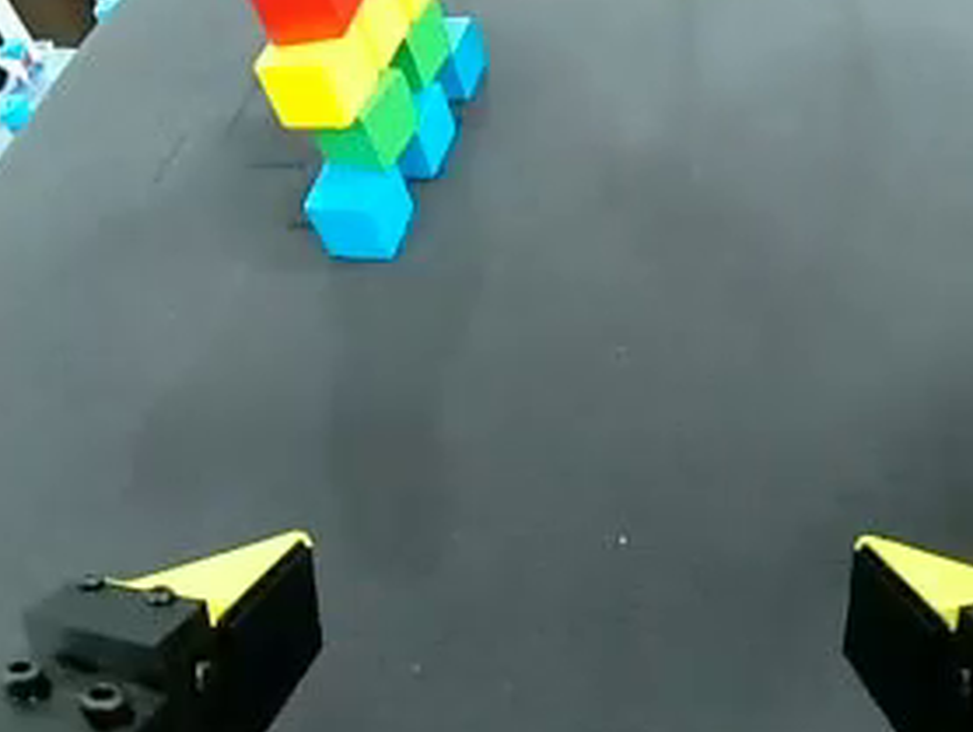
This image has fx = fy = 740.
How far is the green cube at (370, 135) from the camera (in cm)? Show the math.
True size: about 3.8 cm
Endpoints: (341, 163), (412, 96)
Size in pixels = sqrt((412 - 341)^2 + (163 - 96)^2) = 98 px
Depth = focal length * true size / size in pixels = 740 * 3.8 / 98 = 28.7 cm
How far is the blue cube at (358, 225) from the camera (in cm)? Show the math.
True size: about 3.5 cm
Endpoints: (358, 169), (358, 257)
Size in pixels = 257 - 169 = 88 px
Depth = focal length * true size / size in pixels = 740 * 3.5 / 88 = 29.4 cm
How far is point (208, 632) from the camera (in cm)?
7.0
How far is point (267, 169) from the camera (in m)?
0.336
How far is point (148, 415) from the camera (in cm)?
26.2
